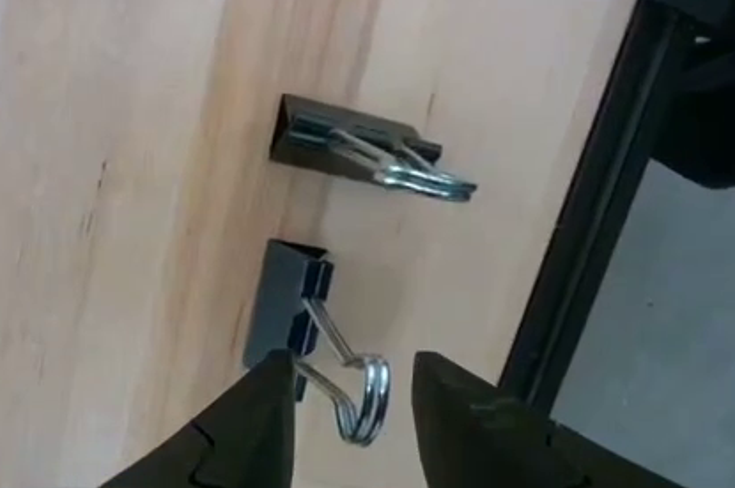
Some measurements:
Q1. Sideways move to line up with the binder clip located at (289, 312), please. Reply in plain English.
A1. Centering the tool tip on the binder clip located at (289, 312) calls for a sideways translation of 1.4 cm left.

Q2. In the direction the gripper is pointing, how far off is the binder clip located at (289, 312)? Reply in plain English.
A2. The approach-axis offset between the TCP and the binder clip located at (289, 312) is 2.8 cm.

